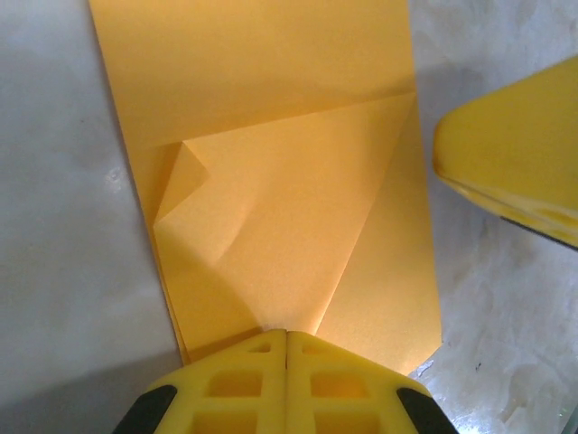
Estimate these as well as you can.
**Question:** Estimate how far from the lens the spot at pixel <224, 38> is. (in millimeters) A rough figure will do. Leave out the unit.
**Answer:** 81

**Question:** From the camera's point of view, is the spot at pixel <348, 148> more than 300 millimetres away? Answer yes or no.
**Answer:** no

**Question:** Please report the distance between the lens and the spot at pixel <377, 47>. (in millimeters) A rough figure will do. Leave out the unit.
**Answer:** 110

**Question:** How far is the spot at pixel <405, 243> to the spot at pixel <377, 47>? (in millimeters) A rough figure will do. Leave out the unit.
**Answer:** 65

